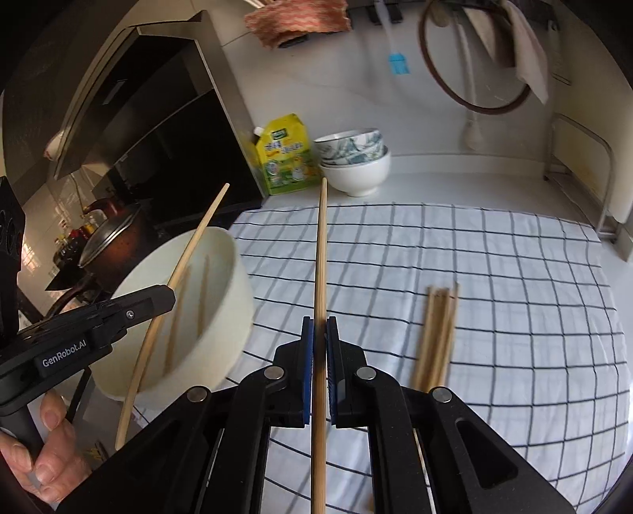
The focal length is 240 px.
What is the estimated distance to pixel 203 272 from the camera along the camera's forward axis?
358 mm

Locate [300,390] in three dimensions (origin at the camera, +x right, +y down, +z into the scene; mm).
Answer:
(-5, 39, 71)

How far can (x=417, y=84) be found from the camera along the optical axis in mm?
327

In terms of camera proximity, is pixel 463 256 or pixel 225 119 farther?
pixel 225 119

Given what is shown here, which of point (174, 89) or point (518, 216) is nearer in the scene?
point (518, 216)

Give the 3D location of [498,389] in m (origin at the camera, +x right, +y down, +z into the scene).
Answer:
(0.161, 0.107, 0.153)

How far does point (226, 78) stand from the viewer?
36.9 cm

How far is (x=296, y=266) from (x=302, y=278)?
0.028 m

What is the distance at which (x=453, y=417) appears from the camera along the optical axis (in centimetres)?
5.3

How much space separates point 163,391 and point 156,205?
0.689 metres

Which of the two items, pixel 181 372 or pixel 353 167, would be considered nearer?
pixel 181 372

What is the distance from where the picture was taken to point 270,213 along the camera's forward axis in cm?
46.0

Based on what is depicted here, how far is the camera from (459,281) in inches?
9.74

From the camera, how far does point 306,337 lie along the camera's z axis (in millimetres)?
97

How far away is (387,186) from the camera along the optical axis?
0.445 m

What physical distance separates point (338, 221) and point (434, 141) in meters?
0.272

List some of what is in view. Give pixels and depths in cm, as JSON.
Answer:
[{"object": "checked cloth", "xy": [514, 277], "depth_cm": 22.2}]

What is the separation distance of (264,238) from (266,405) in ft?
1.233
